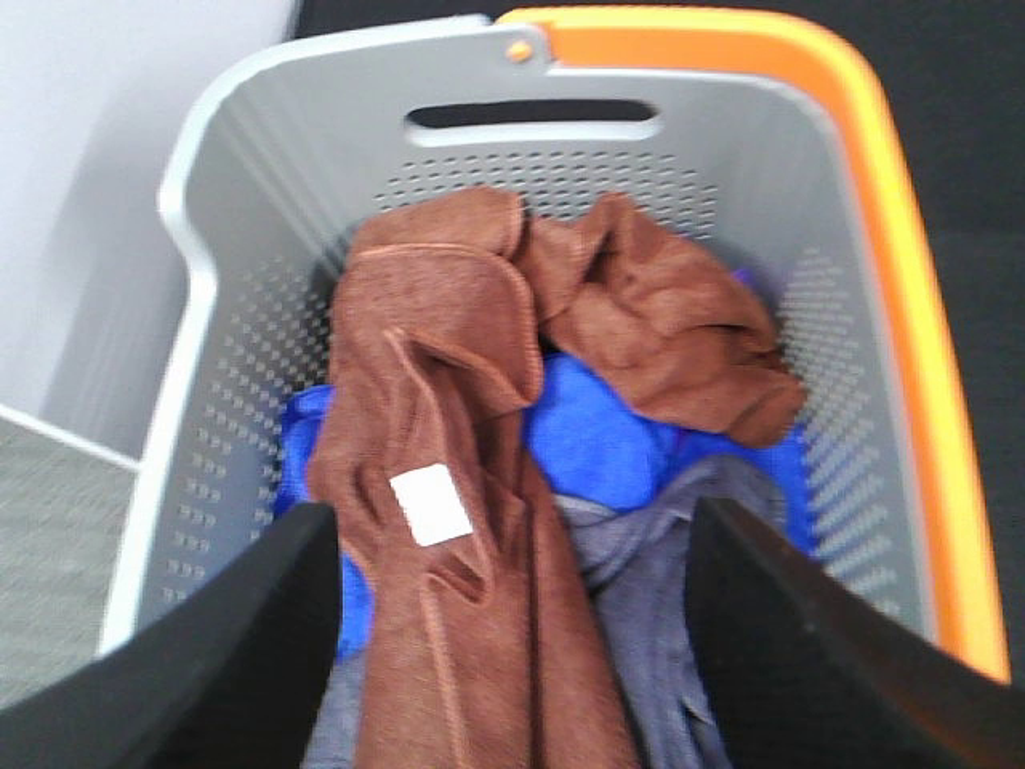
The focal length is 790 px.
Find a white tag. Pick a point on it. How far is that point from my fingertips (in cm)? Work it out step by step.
Where the fingertips would meet: at (508, 557), depth ≈ 12.1 cm
White tag: at (431, 505), depth ≈ 28.3 cm
Forward = object depth − fingertip depth = 28.3 − 12.1 = 16.2 cm
Right of the fingertips ≈ -2.8 cm
Down from the fingertips ≈ 2.4 cm
Total distance = √(forward² + right² + down²) = √(16.2² + (-2.8)² + 2.4²) = 16.6 cm
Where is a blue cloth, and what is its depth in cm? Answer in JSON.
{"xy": [599, 434], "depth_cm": 36.6}
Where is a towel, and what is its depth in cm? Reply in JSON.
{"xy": [431, 402], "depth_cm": 26.6}
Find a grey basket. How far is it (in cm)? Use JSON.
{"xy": [192, 257], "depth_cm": 31.2}
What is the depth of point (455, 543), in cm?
28.9
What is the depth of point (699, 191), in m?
0.379
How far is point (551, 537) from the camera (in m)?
0.327
